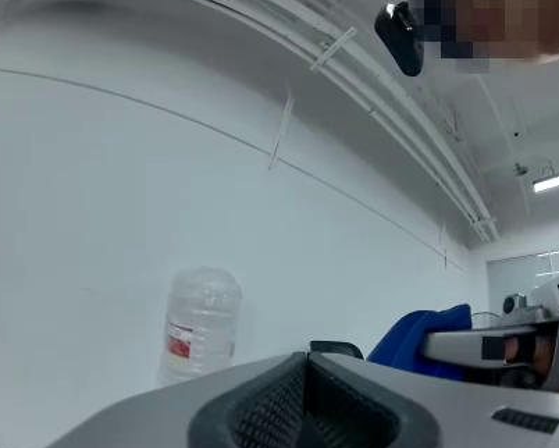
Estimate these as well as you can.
Quick one: depth of pixel (x=456, y=260) in centimetres? Digits only. -> 237.2
Quick one: depth of pixel (x=206, y=292) in centimetres? Digits only. -> 63.4
Quick one: depth of pixel (x=139, y=281) in centimetres? Digits only. -> 75.9
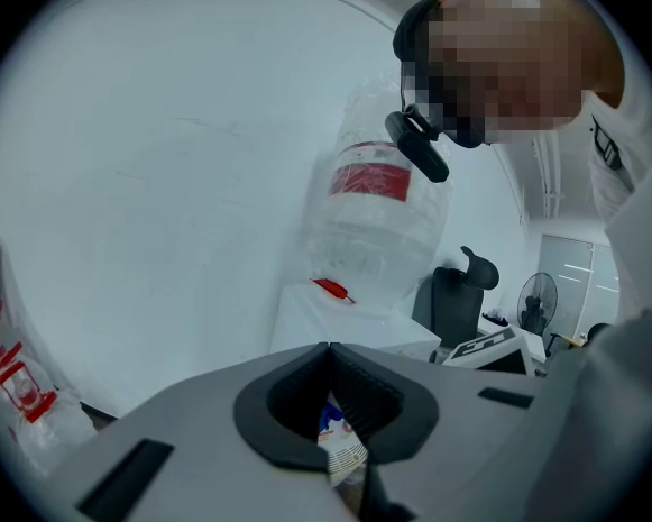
Quick one: depth of pixel (x=345, y=239) in centimetres? Digits only. -> 26.1
Quick one: depth of pixel (x=359, y=218) in centimetres? Digits only. -> 25.2
Quick one: depth of pixel (x=425, y=374) in centimetres? Digits only. -> 6.2
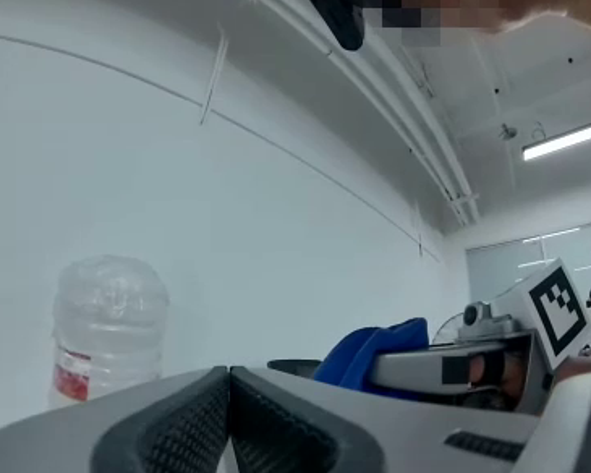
Quick one: depth of pixel (x=389, y=141) in centimetres? Digits only. -> 255.2
Quick one: depth of pixel (x=276, y=243) in centimetres? Digits only. -> 106.2
Quick one: depth of pixel (x=263, y=55) in centimetres? Digits only. -> 137.1
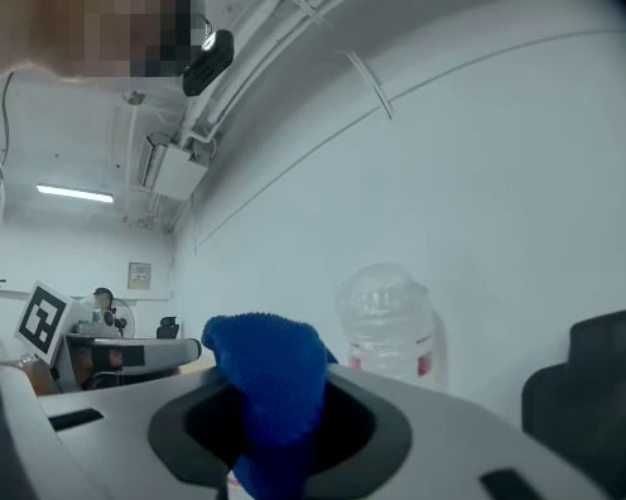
Quick one: depth of pixel (x=213, y=256) in centimetres? Digits only. -> 182.2
Quick one: depth of pixel (x=410, y=208) in centimetres? Digits only. -> 69.3
Quick one: depth of pixel (x=306, y=105) in centimetres? Digits only. -> 116.6
